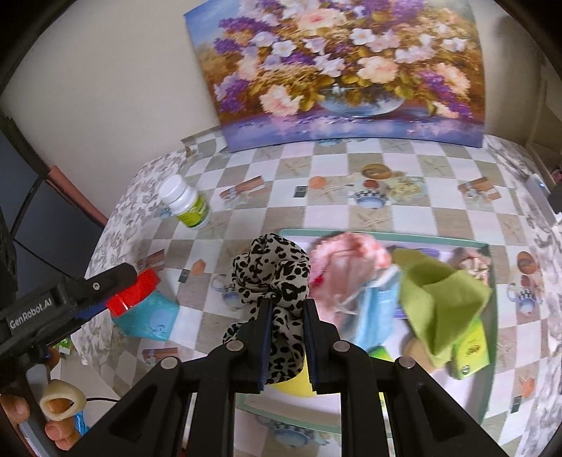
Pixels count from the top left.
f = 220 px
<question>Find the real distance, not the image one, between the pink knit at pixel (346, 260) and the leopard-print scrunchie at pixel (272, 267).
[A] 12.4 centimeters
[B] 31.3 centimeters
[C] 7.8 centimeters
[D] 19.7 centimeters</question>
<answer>[A] 12.4 centimeters</answer>
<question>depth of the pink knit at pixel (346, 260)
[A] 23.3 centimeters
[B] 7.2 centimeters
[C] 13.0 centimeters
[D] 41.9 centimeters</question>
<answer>[A] 23.3 centimeters</answer>
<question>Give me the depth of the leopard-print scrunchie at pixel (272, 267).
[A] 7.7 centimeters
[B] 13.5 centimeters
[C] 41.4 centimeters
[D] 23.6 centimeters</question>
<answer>[B] 13.5 centimeters</answer>
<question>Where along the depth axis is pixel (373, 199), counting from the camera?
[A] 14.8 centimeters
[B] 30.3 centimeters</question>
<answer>[B] 30.3 centimeters</answer>
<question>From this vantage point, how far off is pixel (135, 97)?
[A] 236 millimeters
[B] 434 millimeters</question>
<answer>[B] 434 millimeters</answer>
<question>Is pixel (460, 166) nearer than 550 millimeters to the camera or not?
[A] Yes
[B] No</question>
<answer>[A] Yes</answer>
